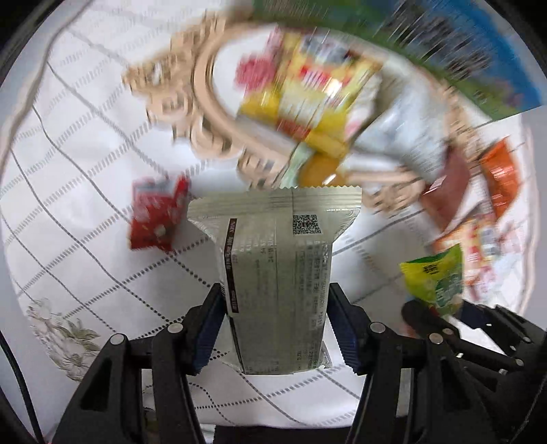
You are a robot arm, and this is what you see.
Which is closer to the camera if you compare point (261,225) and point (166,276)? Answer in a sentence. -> Point (261,225) is closer.
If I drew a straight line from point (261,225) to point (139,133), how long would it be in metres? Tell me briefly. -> Close to 0.173 m.
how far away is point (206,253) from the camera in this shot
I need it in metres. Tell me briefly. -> Roughly 0.182 m.
